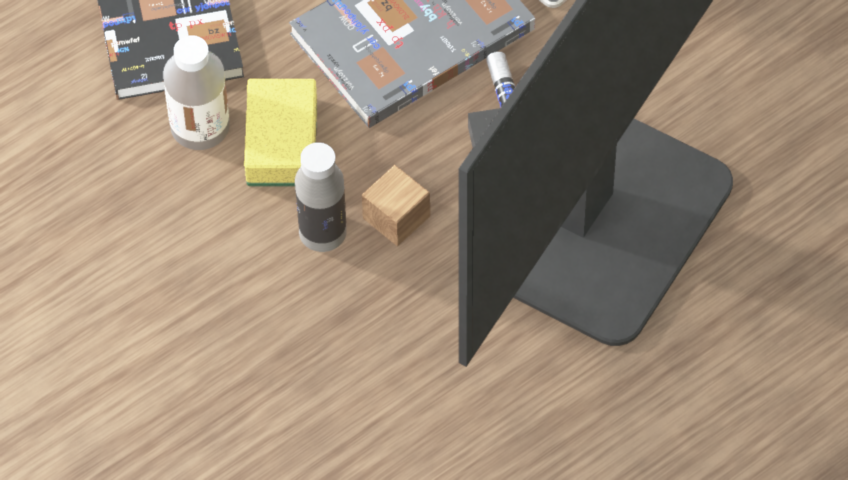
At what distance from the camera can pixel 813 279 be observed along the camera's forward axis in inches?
120.36

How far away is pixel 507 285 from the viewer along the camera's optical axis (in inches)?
112.70

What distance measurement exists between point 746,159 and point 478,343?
39.5cm

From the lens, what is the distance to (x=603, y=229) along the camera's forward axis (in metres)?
3.074

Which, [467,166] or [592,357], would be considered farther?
[592,357]

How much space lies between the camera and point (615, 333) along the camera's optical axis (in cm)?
301.9

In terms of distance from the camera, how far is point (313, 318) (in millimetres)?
3041

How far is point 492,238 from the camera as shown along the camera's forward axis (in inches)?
108.28

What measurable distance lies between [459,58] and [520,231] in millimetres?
380

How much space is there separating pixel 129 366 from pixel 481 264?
0.415 meters

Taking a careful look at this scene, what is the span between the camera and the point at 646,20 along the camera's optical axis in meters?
2.873

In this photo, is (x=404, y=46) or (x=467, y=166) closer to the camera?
(x=467, y=166)

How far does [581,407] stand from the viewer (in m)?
2.992

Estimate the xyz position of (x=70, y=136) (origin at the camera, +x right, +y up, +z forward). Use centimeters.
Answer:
(-32.8, 9.6, 314.3)

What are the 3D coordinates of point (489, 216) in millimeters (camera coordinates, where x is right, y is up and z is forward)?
(52, 19, 2712)

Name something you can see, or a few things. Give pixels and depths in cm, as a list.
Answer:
- battery (500, 75): 315.1 cm

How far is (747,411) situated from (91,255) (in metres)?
0.610

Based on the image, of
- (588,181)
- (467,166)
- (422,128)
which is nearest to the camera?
(467,166)
